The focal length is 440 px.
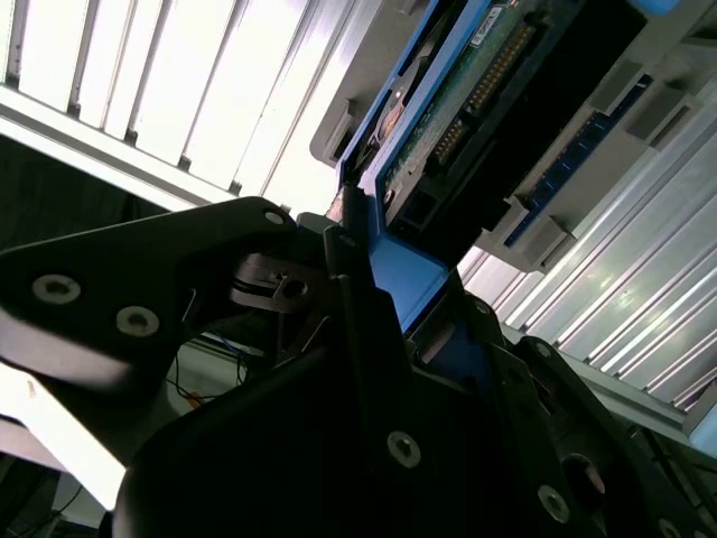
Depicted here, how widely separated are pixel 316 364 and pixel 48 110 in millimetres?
328

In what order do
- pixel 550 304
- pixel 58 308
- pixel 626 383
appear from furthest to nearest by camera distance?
pixel 626 383 → pixel 550 304 → pixel 58 308

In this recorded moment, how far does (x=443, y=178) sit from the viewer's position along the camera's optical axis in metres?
0.12

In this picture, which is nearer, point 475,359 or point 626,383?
point 475,359

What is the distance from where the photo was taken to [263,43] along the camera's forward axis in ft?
0.92

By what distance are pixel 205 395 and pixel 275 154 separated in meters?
1.26

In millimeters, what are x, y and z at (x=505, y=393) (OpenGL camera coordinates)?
(29, -25, -87)

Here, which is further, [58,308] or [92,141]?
[92,141]

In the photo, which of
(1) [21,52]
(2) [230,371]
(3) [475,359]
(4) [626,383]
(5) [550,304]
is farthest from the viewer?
(2) [230,371]

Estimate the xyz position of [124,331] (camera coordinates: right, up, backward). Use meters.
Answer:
(-0.035, -0.010, -0.067)

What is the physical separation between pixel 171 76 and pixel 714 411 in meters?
0.53

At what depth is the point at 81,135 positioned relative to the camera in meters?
0.31

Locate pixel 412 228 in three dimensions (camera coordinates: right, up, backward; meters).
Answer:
(0.016, 0.011, -0.129)

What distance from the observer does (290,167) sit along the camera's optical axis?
1.066ft

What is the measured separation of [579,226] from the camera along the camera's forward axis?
34.7cm

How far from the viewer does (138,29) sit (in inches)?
10.92

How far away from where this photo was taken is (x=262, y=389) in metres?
0.07

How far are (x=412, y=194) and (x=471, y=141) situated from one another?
2.1cm

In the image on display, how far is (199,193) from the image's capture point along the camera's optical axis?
1.101ft

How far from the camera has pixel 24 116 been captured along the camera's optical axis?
12.09 inches

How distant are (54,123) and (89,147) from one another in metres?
0.03

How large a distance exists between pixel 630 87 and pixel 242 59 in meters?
0.24

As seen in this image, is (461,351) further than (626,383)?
No
